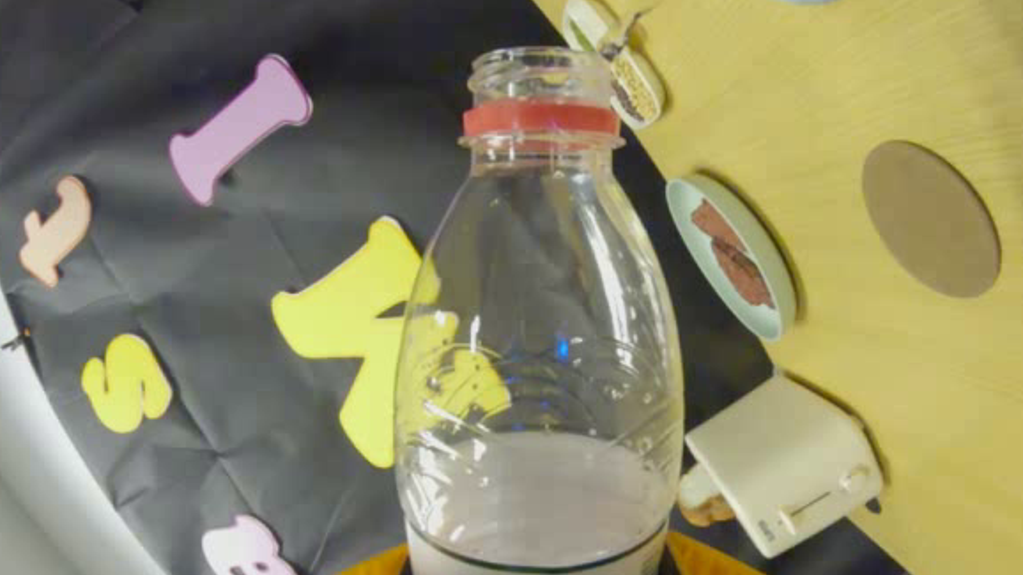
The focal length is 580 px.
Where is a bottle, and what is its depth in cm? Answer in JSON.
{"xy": [538, 386], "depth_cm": 10.0}
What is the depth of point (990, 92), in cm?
16.7
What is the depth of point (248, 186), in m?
0.869
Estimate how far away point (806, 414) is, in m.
0.522
